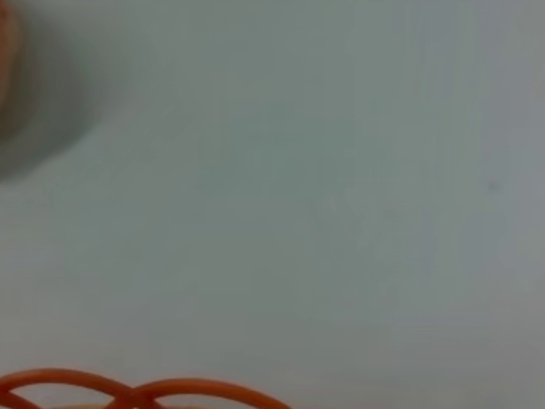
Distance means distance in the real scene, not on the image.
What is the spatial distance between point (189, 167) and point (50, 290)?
0.05 meters

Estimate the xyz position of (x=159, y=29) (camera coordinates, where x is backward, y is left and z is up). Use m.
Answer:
(-0.263, 0.033, 0.051)

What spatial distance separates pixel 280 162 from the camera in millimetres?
245

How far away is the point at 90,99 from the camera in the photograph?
10.12 inches

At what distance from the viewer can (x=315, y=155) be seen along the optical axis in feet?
0.80

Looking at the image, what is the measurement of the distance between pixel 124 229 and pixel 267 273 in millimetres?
40

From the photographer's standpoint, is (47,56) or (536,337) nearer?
(536,337)

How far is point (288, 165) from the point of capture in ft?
0.80

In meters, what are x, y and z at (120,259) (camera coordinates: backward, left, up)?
(-0.240, 0.040, -0.015)

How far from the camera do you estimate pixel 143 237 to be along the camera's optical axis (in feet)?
0.79

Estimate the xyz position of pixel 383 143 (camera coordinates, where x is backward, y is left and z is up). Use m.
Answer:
(-0.244, -0.029, 0.016)

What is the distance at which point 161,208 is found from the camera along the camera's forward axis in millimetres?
244

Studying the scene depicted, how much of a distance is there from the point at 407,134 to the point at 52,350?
4.26 inches

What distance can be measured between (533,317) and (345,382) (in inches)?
1.86

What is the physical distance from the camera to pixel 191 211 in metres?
0.24

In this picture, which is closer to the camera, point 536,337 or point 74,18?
point 536,337

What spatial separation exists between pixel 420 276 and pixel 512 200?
3.1cm

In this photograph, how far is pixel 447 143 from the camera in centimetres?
24.3

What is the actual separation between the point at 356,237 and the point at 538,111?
58 mm

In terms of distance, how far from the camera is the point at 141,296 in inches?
9.28
